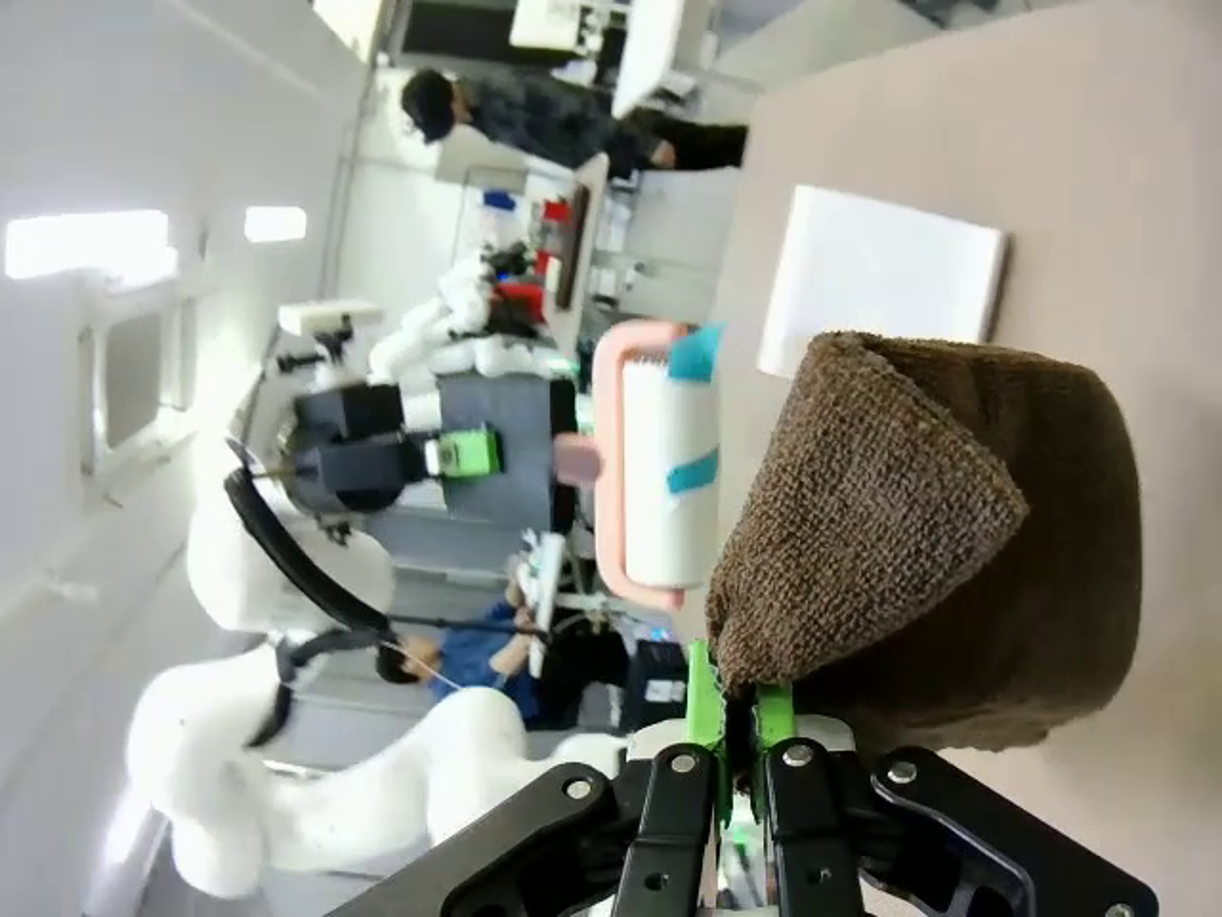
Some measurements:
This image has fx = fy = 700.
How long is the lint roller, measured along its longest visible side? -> Best guess, 129 millimetres.
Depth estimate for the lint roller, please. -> 299 millimetres or so.
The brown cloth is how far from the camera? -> 106 millimetres or so.
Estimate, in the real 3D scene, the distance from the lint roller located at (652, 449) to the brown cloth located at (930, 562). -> Just about 197 millimetres.
